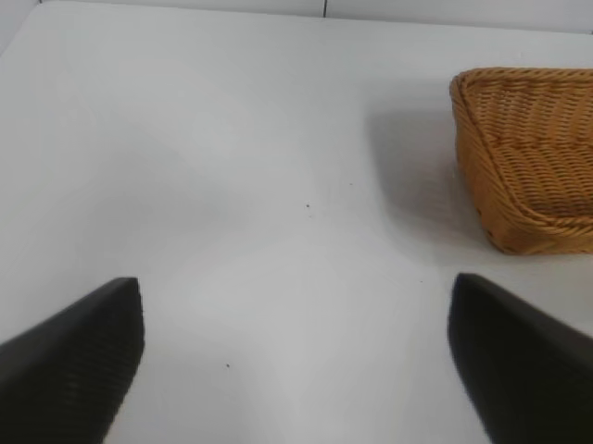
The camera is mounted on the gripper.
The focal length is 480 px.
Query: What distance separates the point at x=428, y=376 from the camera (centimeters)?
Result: 36.2 centimeters
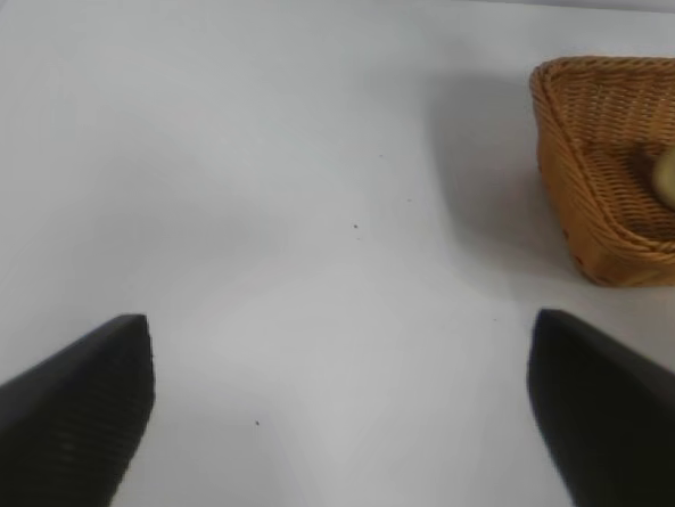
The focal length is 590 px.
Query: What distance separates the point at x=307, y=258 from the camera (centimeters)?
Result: 43.6 centimeters
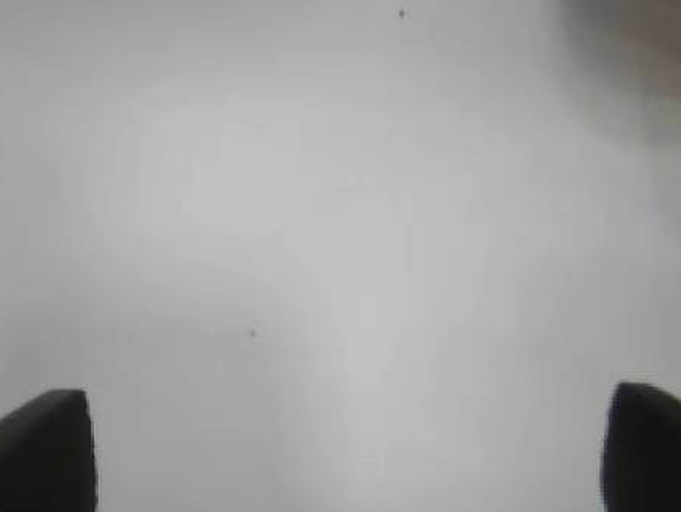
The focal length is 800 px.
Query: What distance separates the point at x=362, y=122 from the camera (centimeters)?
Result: 36.2 centimeters
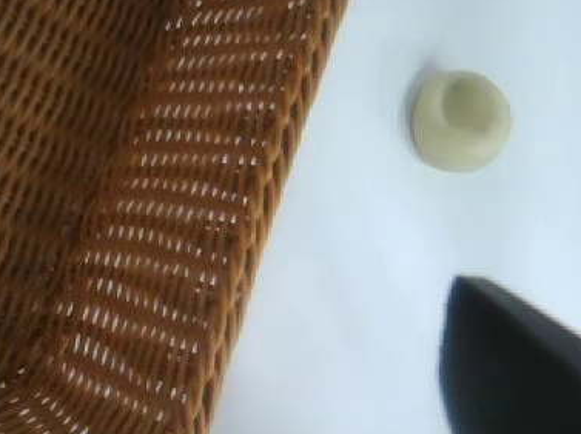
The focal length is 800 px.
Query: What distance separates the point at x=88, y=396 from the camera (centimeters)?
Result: 30.1 centimeters
